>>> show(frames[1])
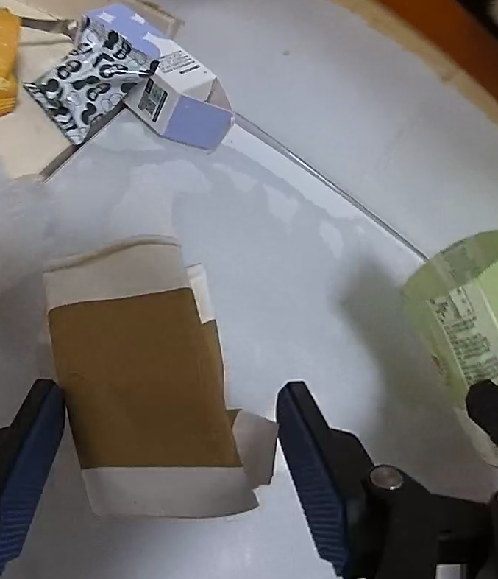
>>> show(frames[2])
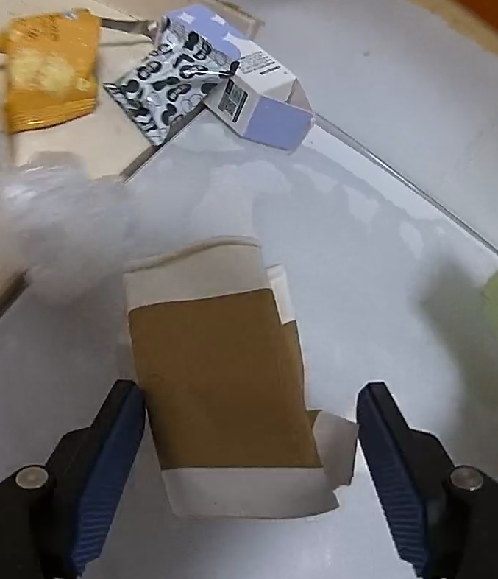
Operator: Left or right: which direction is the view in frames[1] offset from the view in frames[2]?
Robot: right
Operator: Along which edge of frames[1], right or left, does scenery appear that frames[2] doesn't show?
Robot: right
